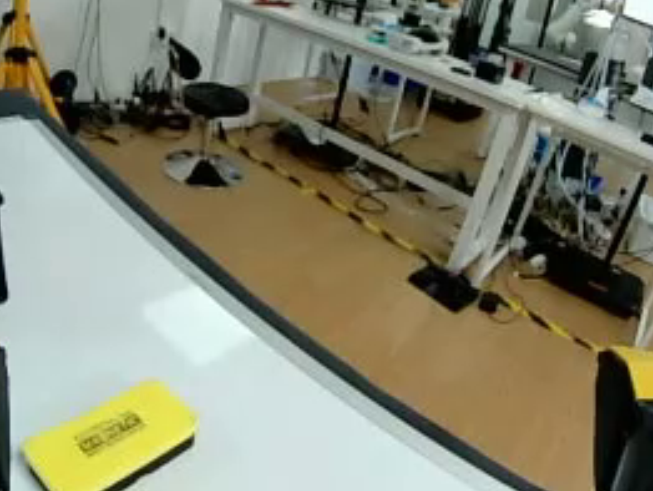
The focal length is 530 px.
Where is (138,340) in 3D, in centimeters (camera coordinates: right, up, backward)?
(-14.8, -8.1, -39.9)

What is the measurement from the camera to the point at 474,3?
150.03 inches

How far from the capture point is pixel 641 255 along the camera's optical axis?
7.959 feet

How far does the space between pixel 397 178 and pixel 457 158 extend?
0.738m

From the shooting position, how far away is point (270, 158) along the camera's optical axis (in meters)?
2.659

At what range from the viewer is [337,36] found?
198.4 cm

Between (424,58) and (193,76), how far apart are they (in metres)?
0.915

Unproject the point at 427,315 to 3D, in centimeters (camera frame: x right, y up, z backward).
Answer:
(35.2, -25.3, -182.7)

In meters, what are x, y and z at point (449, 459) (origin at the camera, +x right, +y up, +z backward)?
(0.091, -0.164, -0.365)

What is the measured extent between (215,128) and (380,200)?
38.18 inches

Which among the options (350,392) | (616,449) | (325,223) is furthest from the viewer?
(325,223)

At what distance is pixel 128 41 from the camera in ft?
8.575

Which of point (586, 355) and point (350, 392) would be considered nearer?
point (350, 392)

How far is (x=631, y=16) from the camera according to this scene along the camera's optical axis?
1.665 m

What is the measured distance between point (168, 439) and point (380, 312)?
1513mm

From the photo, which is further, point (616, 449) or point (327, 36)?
point (327, 36)

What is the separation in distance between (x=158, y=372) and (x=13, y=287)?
0.154 meters

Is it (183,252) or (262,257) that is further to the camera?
(262,257)

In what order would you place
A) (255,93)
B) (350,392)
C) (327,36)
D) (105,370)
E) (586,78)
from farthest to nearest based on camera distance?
1. (255,93)
2. (586,78)
3. (327,36)
4. (350,392)
5. (105,370)

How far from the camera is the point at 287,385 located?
400 mm

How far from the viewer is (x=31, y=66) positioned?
1701 mm

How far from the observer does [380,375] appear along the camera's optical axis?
1541 millimetres

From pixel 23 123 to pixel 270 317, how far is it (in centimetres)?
48.8
